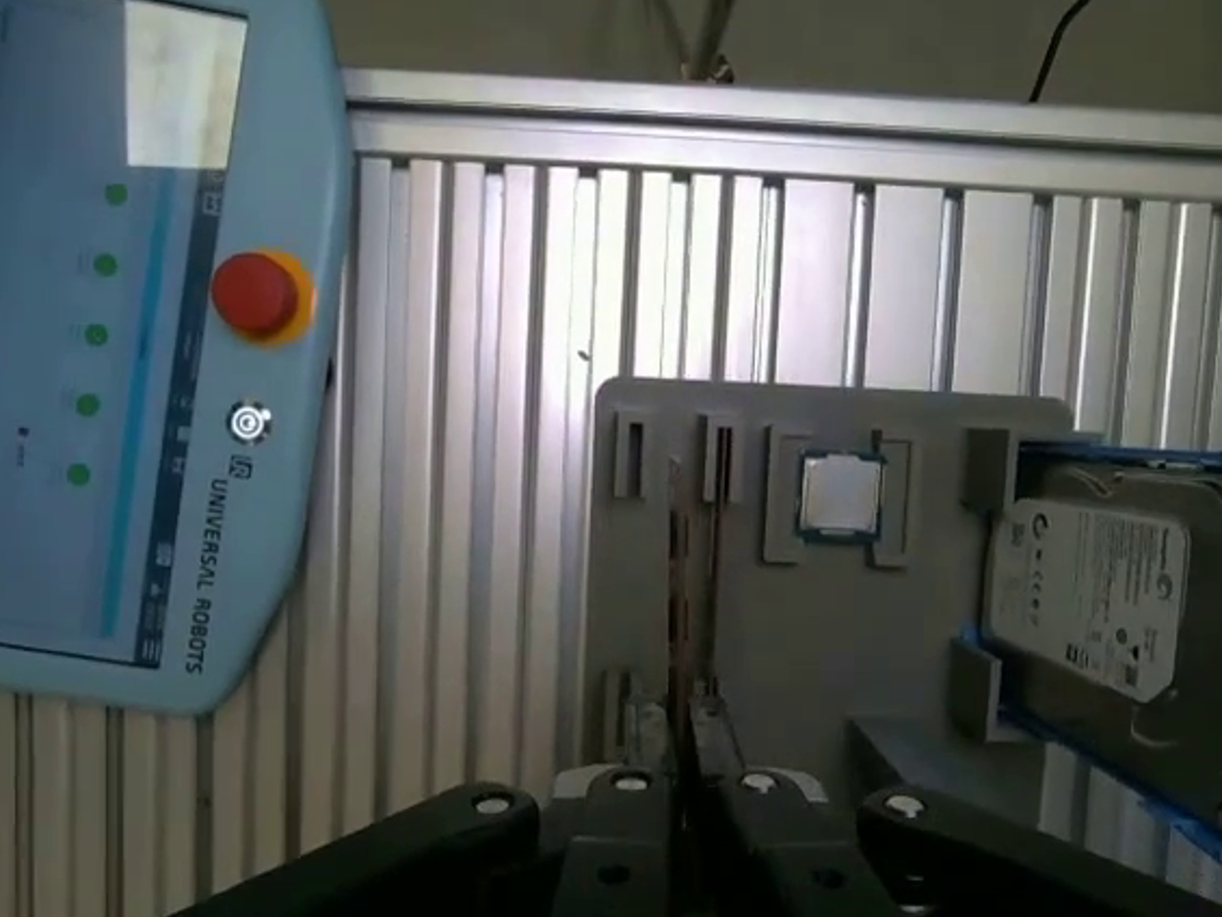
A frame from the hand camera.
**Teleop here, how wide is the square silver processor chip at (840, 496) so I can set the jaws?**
3.3 centimetres

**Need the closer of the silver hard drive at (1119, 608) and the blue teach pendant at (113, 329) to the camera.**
the silver hard drive

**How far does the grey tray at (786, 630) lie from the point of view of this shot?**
37.2 centimetres

